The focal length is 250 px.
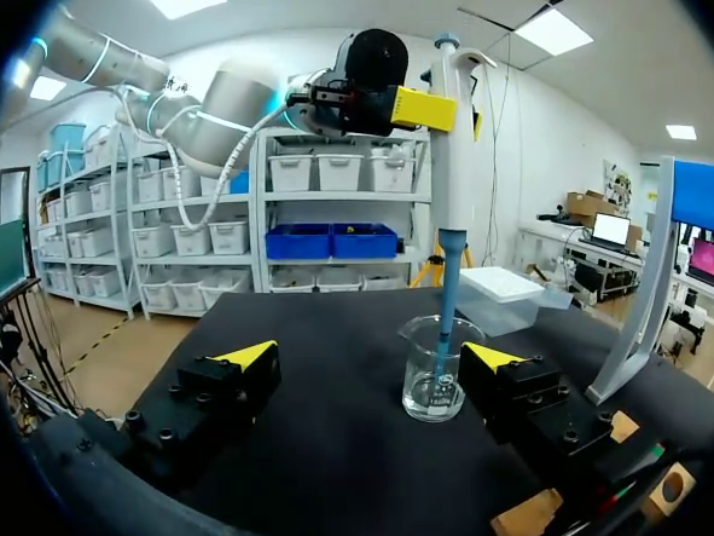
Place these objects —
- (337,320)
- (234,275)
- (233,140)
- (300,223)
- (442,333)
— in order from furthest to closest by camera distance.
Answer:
1. (300,223)
2. (234,275)
3. (337,320)
4. (233,140)
5. (442,333)

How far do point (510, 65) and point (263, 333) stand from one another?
333.6 cm

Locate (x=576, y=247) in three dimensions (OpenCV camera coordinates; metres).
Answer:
(1.589, -0.130, 1.335)

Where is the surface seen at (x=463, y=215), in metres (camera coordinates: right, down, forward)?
(0.066, -0.032, 0.147)

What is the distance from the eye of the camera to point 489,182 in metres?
2.15

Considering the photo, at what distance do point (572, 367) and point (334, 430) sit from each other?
11.37 inches

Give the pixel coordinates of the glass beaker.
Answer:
(437, 368)

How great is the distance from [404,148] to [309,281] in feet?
3.83

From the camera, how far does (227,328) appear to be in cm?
34.1

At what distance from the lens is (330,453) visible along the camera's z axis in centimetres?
16.2

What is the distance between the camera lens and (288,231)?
75.61 inches

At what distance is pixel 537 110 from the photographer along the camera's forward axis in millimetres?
1966

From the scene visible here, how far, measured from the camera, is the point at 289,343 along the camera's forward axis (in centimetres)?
31.8

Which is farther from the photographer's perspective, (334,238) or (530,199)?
(530,199)

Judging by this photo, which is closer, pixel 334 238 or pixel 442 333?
pixel 442 333

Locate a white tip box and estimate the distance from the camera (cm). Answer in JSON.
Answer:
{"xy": [503, 290], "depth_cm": 31.2}

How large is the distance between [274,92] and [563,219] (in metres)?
2.40

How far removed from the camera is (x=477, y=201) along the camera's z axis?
2193 mm

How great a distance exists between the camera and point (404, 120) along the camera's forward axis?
14.0cm
